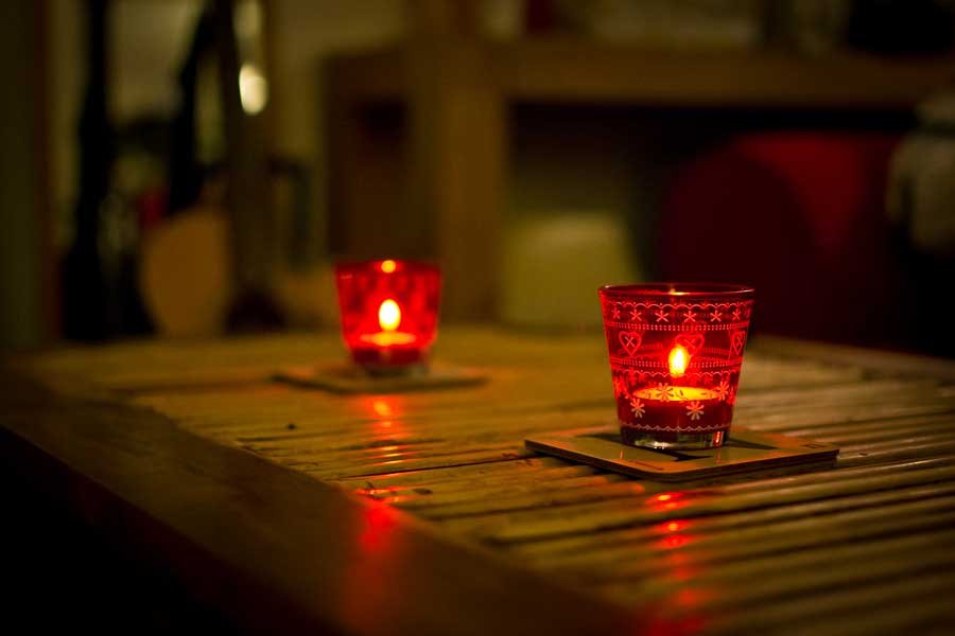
Which lies at a shorter distance from the camera: the glass rim at <678, 289> or the spot at pixel <389, 386>?
Answer: The glass rim at <678, 289>, by the look of it.
In the actual world, the glass rim at <678, 289> is how far from the square wooden coaster at <681, 460> (inches)?
Answer: That's roughly 3.7 in.
Camera-to-square wooden coaster at <681, 460> range (inches)?
Answer: It's roughly 28.8 in from the lens.
Depth to the spot at pixel <670, 337>, please. (in inches)
Answer: Somewhere near 29.7 in.
Range to the spot at pixel <710, 372> (inches)?
Answer: Somewhere near 29.8 in.
